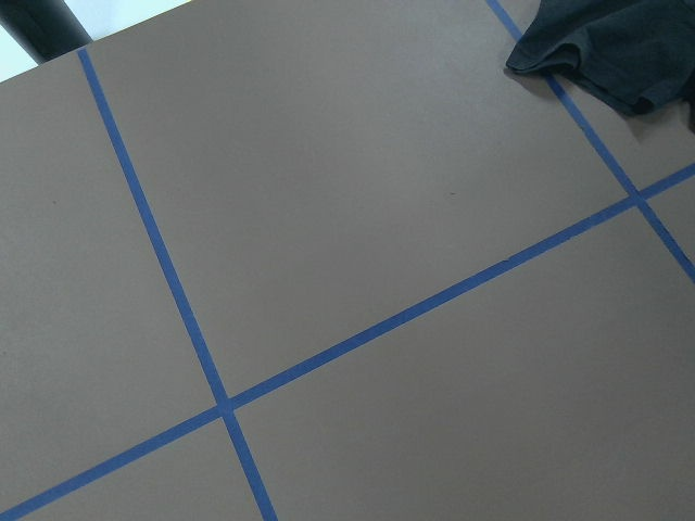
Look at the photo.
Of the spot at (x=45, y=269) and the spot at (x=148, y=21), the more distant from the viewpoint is the spot at (x=148, y=21).
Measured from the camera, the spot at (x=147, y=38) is 21 in away.
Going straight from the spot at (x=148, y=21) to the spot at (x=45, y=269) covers 11 in.
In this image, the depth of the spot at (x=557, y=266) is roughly 17 in.
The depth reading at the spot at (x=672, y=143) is 18 in.
